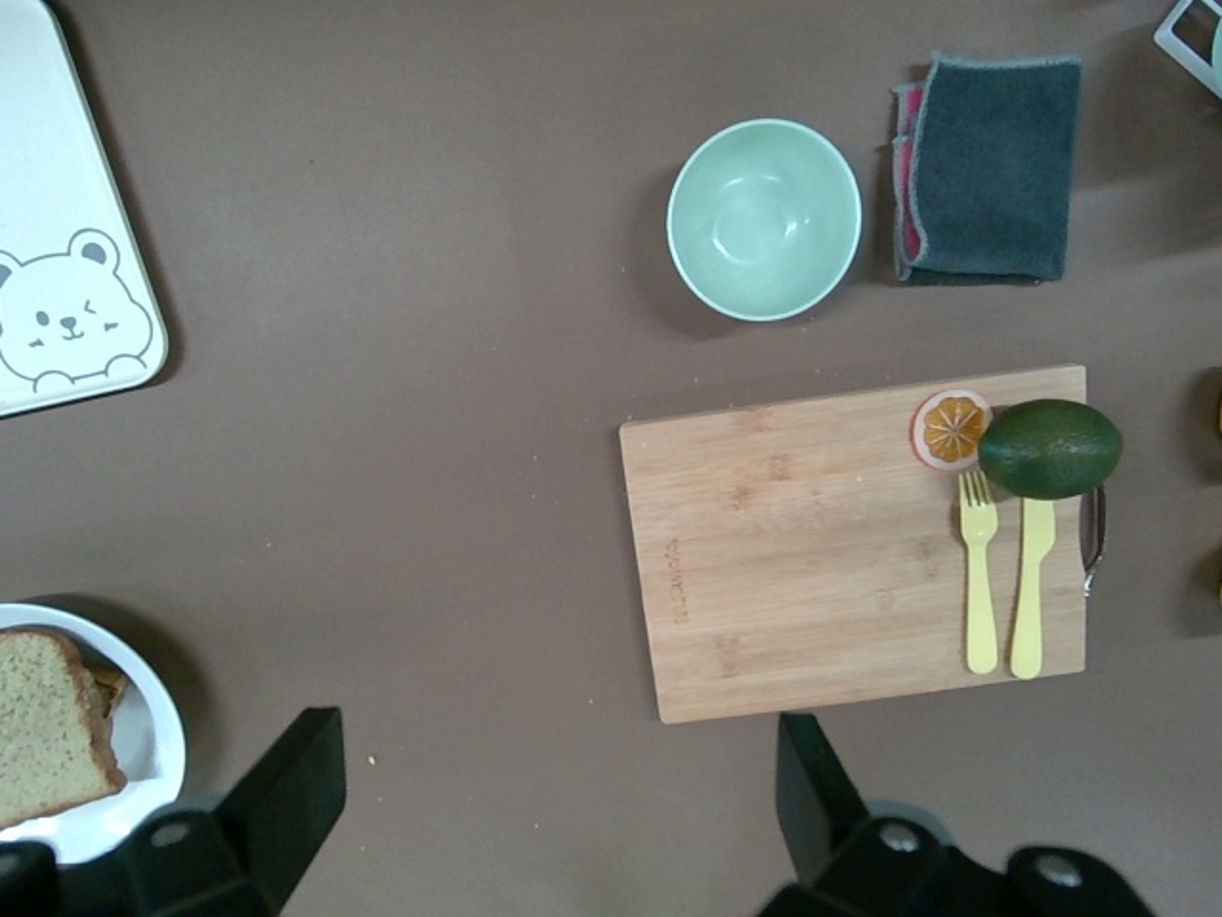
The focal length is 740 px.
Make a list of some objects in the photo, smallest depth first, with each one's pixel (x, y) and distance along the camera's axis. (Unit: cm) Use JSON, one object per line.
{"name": "green avocado", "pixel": [1051, 449], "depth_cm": 46.3}
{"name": "folded dark green cloth", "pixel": [984, 151], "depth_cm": 47.7}
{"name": "mint green bowl", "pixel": [764, 218], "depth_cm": 49.3}
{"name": "dried orange slice", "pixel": [948, 428], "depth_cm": 51.7}
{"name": "white bear tray", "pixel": [81, 318], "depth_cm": 52.3}
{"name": "yellow fork", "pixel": [978, 512], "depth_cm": 52.7}
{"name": "yellow knife", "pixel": [1037, 516], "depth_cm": 53.1}
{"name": "bread slice", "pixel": [56, 751], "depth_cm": 53.3}
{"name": "wooden cutting board", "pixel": [795, 554], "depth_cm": 54.3}
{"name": "bread slice", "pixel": [111, 684], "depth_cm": 56.5}
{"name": "white plate", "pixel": [147, 734], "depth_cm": 58.3}

